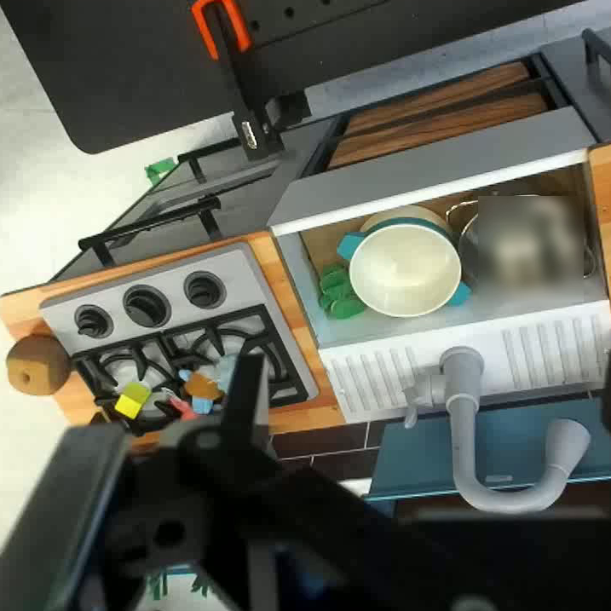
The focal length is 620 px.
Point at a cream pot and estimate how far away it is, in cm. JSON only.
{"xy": [405, 268], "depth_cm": 74.6}
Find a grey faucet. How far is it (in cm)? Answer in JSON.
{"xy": [464, 444], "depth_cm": 62.0}
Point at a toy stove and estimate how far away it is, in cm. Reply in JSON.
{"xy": [179, 293], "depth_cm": 71.9}
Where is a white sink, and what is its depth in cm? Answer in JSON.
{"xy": [371, 371], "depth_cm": 74.4}
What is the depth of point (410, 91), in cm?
110.1
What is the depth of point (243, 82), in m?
0.415
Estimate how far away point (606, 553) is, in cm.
8.6
